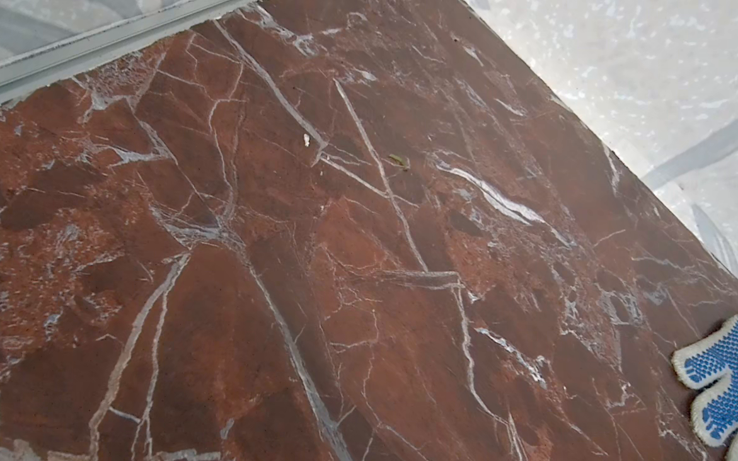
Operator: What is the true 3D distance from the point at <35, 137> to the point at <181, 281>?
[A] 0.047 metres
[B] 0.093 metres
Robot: [B] 0.093 metres
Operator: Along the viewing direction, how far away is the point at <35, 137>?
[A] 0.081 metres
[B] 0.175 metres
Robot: [B] 0.175 metres
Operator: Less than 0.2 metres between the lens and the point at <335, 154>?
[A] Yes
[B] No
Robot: [B] No
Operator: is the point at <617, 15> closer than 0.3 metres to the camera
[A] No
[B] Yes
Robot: [A] No
